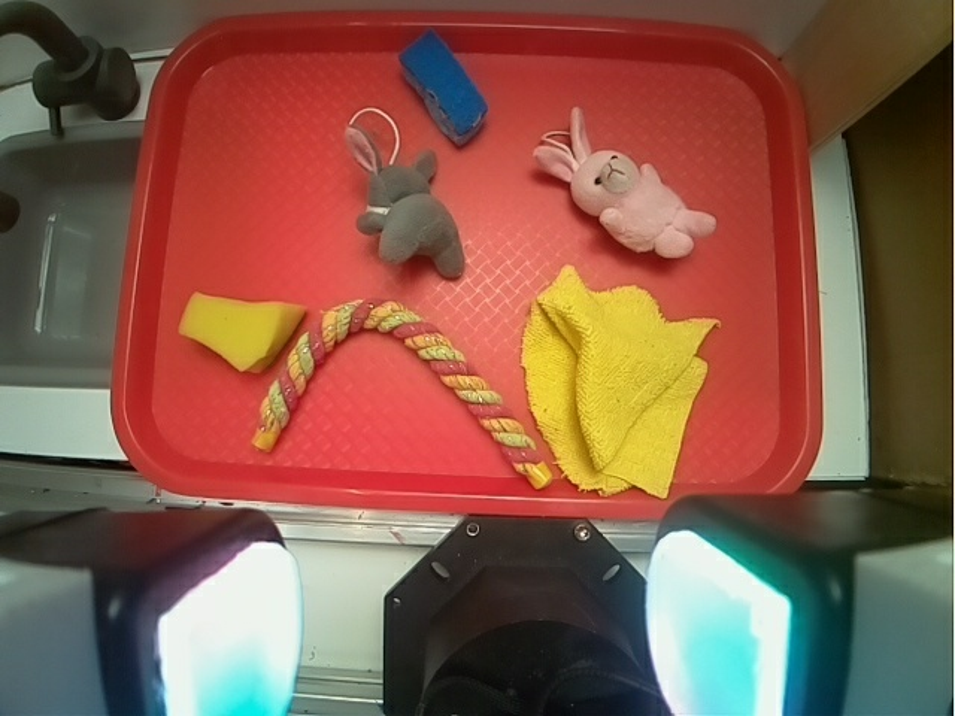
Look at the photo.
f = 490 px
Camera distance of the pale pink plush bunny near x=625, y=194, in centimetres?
26.6
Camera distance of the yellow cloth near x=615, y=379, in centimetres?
26.2
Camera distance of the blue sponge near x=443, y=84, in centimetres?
28.5
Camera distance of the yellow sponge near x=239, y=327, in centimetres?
26.6
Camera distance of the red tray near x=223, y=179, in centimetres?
30.5
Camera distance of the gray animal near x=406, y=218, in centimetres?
25.2
